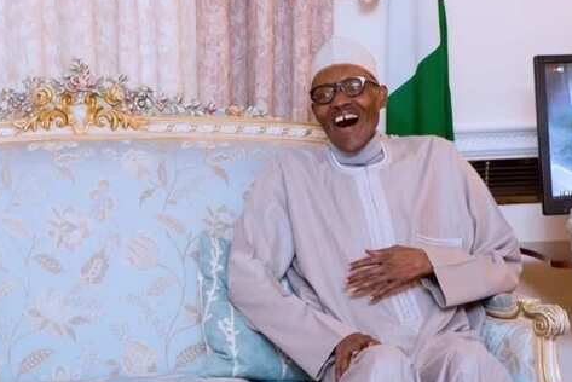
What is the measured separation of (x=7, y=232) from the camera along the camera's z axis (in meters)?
3.91

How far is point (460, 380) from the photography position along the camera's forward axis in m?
3.46

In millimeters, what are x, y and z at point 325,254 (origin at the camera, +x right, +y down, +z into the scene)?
(120, 190, 3959)

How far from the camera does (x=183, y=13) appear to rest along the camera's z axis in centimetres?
453

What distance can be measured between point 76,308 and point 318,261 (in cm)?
72

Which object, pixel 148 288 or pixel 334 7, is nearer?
pixel 148 288

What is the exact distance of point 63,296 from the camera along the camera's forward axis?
3898mm

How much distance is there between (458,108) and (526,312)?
1480 millimetres

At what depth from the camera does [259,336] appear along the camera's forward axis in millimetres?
3903

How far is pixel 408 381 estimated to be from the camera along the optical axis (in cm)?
344

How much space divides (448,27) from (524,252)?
0.98 meters

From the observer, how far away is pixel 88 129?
4.11 meters

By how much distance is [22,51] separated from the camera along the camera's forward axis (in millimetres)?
4399

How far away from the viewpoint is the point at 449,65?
198 inches

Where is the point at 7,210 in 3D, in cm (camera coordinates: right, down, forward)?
(-82, 6, 394)

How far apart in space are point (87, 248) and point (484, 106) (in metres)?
1.82

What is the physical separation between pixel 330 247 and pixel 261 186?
0.91 ft

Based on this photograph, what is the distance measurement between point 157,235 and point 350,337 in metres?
0.74

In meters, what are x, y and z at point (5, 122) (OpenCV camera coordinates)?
(-0.85, -0.21, 4.06)
